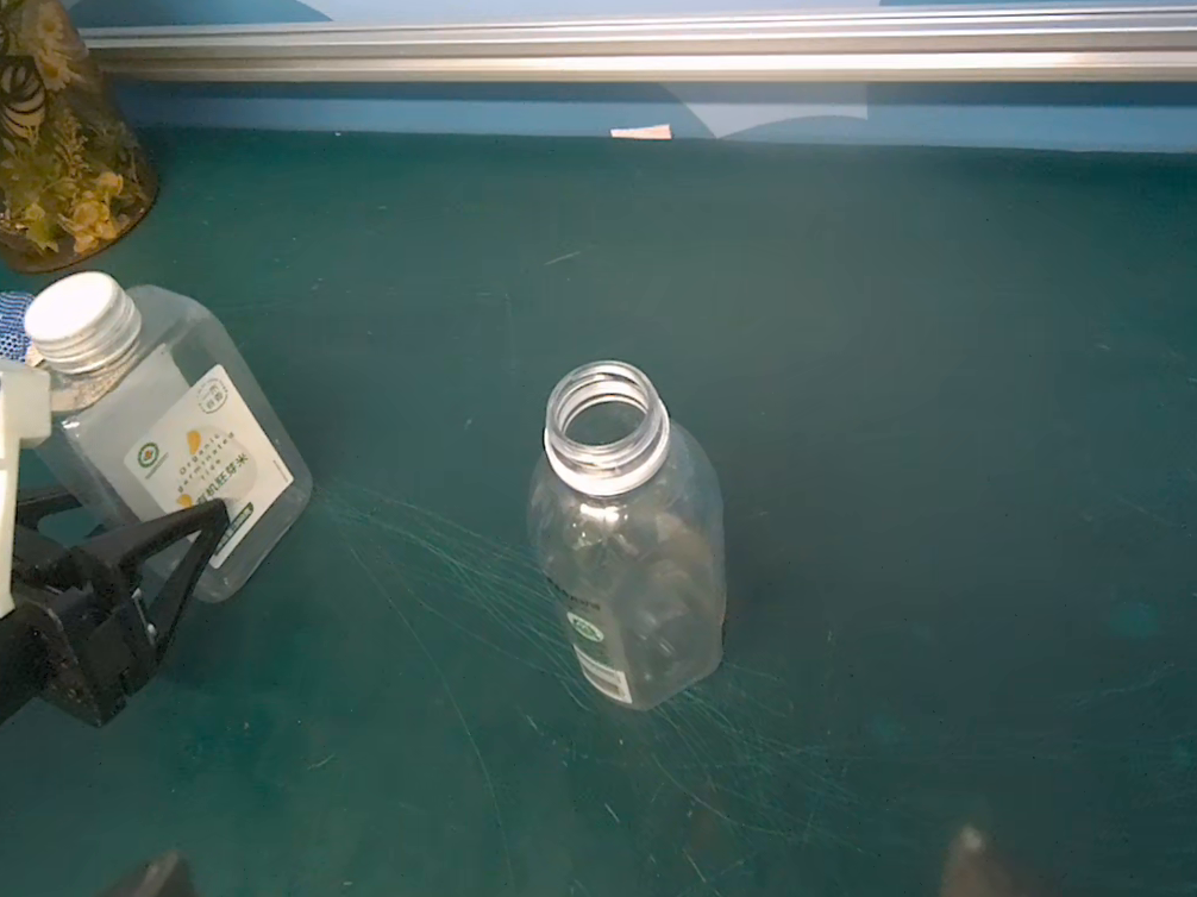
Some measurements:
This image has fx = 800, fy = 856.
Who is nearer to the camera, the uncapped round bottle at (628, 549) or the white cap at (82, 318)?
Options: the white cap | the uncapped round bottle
the uncapped round bottle
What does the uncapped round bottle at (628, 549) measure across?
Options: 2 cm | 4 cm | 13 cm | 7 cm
7 cm
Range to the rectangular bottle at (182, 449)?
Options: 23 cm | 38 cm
38 cm
